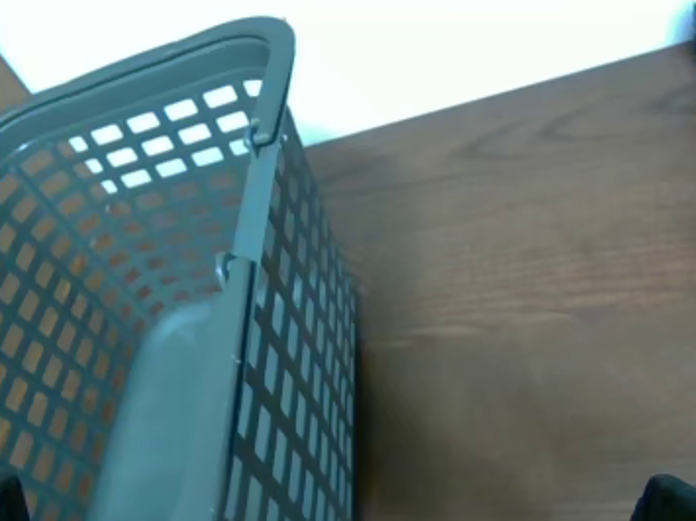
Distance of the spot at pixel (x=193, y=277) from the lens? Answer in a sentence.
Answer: It's 644 millimeters away.
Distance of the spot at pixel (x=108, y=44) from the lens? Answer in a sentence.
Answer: It's 764 millimeters away.
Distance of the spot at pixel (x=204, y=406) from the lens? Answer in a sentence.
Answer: It's 227 millimeters away.
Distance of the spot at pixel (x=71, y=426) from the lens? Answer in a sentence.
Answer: It's 535 millimeters away.
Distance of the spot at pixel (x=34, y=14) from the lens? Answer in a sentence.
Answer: It's 743 millimeters away.
